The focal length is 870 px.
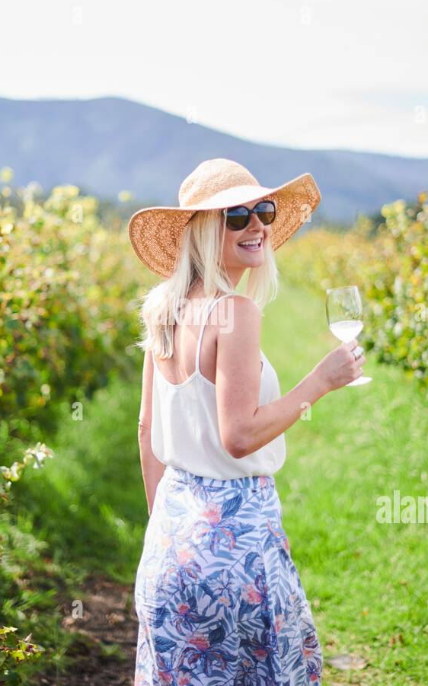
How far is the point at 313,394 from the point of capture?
2.21 metres

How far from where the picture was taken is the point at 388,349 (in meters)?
7.06

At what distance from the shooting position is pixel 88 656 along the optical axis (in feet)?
12.9

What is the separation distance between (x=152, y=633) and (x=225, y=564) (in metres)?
0.28

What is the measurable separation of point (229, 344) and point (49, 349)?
3.43 m

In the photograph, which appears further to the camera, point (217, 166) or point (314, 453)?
point (314, 453)

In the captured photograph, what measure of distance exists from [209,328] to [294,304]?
13.9 metres

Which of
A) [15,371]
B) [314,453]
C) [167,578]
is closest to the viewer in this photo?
[167,578]

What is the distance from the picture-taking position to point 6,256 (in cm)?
452

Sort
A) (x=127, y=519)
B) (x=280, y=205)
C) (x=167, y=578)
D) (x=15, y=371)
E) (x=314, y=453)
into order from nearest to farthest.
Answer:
(x=167, y=578) < (x=280, y=205) < (x=15, y=371) < (x=127, y=519) < (x=314, y=453)

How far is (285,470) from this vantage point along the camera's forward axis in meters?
6.33

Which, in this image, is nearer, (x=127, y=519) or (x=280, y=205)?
(x=280, y=205)

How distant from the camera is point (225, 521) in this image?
231 cm

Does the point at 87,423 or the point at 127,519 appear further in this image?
the point at 87,423

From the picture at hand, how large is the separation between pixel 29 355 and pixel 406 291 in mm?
2853

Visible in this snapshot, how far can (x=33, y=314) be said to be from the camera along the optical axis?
4.80 meters

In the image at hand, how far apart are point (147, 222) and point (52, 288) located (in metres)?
2.91

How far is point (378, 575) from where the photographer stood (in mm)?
4413

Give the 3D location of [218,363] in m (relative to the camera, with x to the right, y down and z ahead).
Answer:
(0.01, 0.05, 2.18)

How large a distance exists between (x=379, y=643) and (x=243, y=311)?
2.30 meters

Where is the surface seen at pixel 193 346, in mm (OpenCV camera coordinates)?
(-55, 8, 2281)

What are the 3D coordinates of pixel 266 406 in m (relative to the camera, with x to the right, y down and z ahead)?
(0.13, 0.16, 2.20)

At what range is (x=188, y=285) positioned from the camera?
2.36 metres
